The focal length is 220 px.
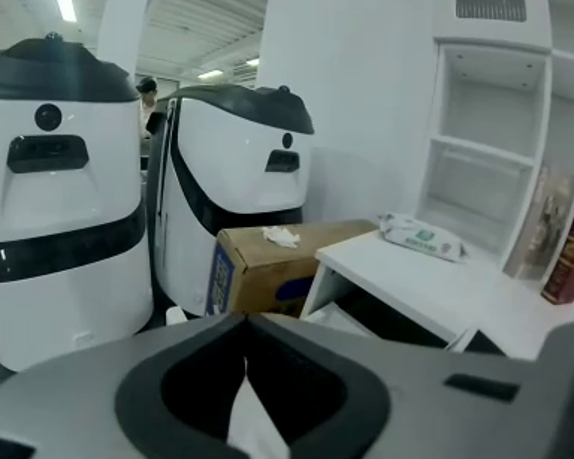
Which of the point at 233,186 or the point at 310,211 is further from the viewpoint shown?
the point at 310,211

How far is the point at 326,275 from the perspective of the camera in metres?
0.408

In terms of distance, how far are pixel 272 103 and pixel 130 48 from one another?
915 millimetres

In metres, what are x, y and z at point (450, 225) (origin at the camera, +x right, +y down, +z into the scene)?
(0.553, -0.003, 0.706)

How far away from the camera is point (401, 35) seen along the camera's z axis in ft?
2.274

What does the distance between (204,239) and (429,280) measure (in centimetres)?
60.8

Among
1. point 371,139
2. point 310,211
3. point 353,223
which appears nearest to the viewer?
point 353,223

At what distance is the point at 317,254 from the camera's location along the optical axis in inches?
14.87

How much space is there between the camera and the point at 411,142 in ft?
2.587

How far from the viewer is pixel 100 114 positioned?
34.6 cm

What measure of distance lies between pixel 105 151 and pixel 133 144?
0.099 metres

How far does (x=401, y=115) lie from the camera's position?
0.791 metres

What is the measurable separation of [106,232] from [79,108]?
30.5 cm

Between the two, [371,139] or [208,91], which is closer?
[208,91]

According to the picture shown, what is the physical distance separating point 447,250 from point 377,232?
155mm

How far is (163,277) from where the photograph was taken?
0.839 metres

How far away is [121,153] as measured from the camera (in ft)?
1.423

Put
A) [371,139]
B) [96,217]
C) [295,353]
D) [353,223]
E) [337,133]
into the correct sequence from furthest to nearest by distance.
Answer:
[337,133] → [371,139] → [353,223] → [96,217] → [295,353]

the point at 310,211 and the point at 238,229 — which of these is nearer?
the point at 238,229

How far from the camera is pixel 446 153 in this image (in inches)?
27.02

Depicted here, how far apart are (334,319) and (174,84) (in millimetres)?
6361

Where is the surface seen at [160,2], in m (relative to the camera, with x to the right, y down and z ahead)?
(-1.508, -2.929, 1.746)

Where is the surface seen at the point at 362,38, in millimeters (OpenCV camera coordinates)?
(376, -833, 801)
